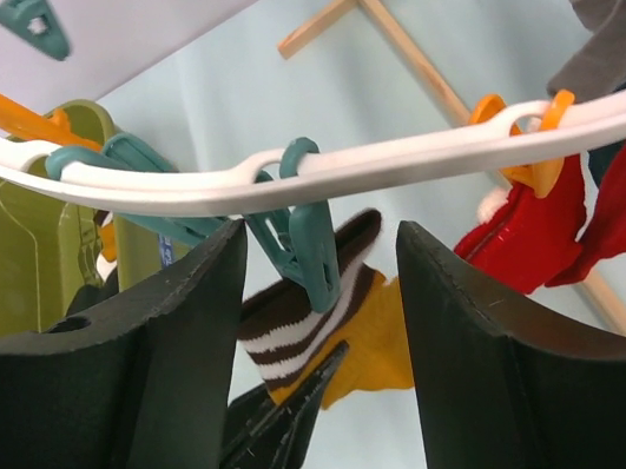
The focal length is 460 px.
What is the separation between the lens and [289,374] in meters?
0.20

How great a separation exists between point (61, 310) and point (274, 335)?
1.997 ft

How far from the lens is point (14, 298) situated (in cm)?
65.8

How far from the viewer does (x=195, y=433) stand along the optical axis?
0.10 metres

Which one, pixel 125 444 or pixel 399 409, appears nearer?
pixel 125 444

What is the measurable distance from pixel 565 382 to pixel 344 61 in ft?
2.23

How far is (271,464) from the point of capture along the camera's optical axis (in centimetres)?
21.0

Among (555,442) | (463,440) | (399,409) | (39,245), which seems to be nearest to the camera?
(555,442)

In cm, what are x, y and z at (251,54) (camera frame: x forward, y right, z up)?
(75.6, -10.4, 29.9)

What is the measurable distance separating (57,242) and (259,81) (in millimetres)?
405

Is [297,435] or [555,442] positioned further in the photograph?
[297,435]

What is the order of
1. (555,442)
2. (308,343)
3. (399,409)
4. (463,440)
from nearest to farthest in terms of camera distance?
(555,442) < (463,440) < (308,343) < (399,409)

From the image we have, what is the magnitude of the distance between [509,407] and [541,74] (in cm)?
59.9

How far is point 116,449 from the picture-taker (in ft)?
0.23

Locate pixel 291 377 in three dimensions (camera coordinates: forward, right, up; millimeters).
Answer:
(204, -10, -61)

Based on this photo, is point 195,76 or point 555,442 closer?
point 555,442

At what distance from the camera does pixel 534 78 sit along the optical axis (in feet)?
1.90

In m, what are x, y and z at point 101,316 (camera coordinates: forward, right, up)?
(0.086, -0.040, -0.015)

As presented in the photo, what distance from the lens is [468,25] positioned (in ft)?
2.08

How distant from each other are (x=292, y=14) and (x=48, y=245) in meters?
0.53

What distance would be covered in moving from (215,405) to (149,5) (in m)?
0.66

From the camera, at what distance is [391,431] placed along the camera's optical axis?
19.88 inches

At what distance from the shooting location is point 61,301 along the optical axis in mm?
685
